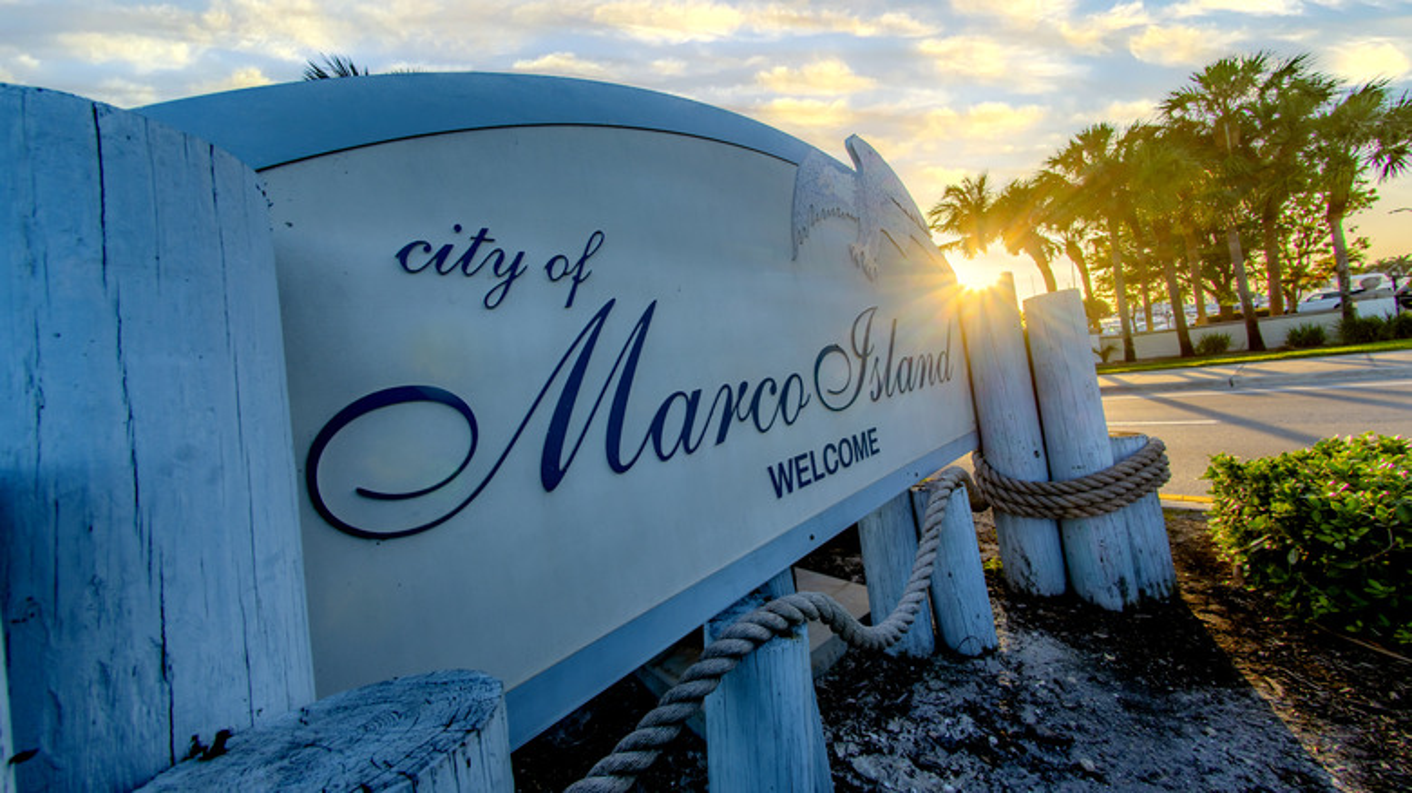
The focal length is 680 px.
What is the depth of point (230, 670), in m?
1.199
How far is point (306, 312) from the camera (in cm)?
158.4
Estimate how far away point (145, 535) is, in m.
1.167
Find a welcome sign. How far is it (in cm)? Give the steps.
Pixel: (578, 364)
Endpoints: (288, 343), (962, 386)
Apparent span = √((962 − 288)² + (386 − 343)²) = 675 px
Real span ≈ 194.8 cm
Distance = focal length × real span / apparent span = 680 × 194.8 / 675 = 196.2 cm
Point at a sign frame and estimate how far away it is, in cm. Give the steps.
Pixel: (543, 109)
Endpoints: (384, 80), (761, 580)
Apparent span = √((761 − 384)² + (580 − 80)²) = 626 px
Real span ≈ 172.5 cm
Distance = focal length × real span / apparent span = 680 × 172.5 / 626 = 187.4 cm
